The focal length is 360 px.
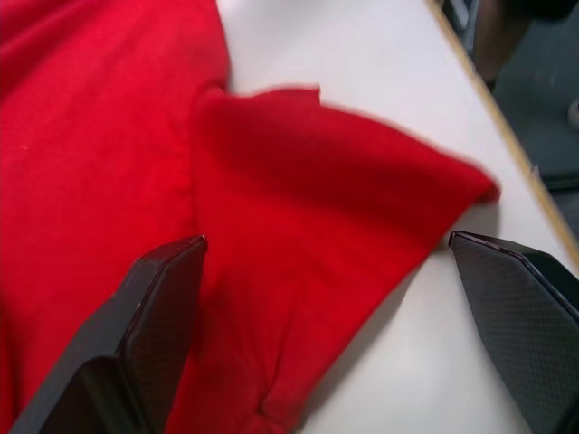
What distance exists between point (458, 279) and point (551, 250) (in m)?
0.028

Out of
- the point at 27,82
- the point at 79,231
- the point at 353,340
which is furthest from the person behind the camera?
the point at 27,82

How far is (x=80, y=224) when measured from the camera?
4.93 inches

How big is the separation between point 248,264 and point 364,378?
0.144ft

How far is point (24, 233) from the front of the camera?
0.417 ft

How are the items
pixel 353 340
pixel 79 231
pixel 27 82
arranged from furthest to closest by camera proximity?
pixel 27 82, pixel 79 231, pixel 353 340

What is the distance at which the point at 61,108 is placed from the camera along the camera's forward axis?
16.4cm

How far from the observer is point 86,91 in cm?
16.9

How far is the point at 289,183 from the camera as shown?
0.112 m

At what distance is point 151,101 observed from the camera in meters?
0.157

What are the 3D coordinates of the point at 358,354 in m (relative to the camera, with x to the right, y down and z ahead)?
(0.018, 0.036, 0.091)

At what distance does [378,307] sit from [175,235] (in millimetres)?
67

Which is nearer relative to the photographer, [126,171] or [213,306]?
[213,306]

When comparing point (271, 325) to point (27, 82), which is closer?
point (271, 325)

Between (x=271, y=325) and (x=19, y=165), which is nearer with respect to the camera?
(x=271, y=325)

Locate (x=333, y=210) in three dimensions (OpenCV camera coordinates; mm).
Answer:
(13, -2, 106)

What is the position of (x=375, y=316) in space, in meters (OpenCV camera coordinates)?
(0.022, 0.025, 0.090)

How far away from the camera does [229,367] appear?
0.089 metres

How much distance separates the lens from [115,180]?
134 mm

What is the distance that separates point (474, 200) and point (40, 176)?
15.8 centimetres

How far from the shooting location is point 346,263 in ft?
0.323

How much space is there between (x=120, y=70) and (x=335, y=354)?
0.168 m

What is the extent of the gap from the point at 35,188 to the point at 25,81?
0.079 m
